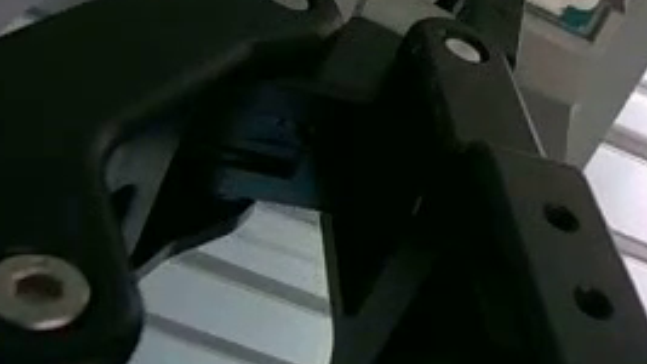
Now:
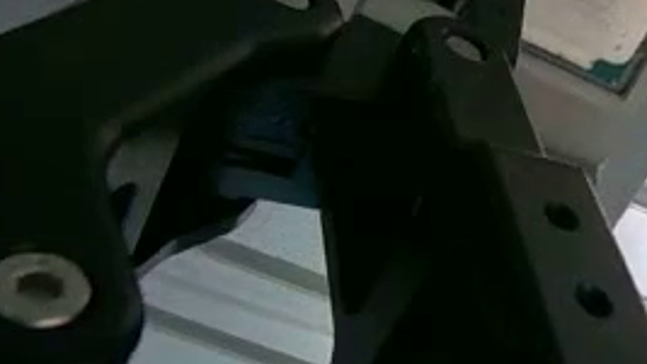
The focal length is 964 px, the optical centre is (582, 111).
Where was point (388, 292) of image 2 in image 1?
on the gripper
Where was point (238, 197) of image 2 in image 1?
on the gripper
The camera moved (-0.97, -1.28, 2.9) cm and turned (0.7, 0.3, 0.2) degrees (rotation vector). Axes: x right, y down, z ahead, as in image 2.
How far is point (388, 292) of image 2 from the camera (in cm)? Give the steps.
In image 1: it moves with the camera, so can't triangulate
Depth ≈ 10.0 cm
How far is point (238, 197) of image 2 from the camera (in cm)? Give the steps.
In image 1: it moves with the camera, so can't triangulate
Depth ≈ 10.3 cm
